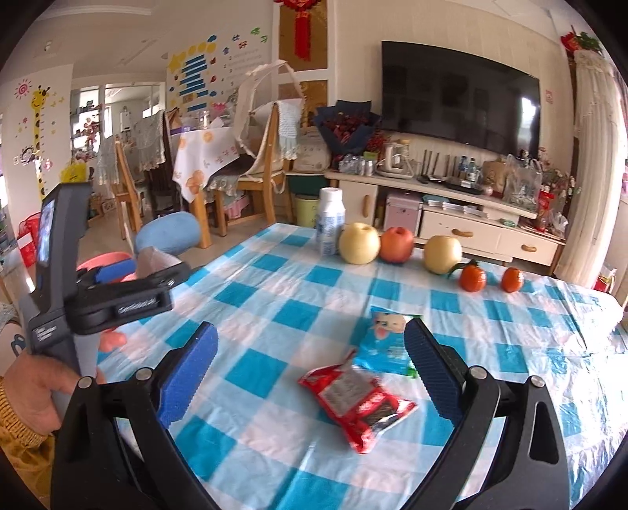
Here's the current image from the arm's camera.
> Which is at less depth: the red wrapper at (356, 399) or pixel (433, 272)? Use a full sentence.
Looking at the red wrapper at (356, 399) and pixel (433, 272), the camera sits closer to the red wrapper at (356, 399).
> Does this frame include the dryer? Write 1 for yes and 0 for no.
0
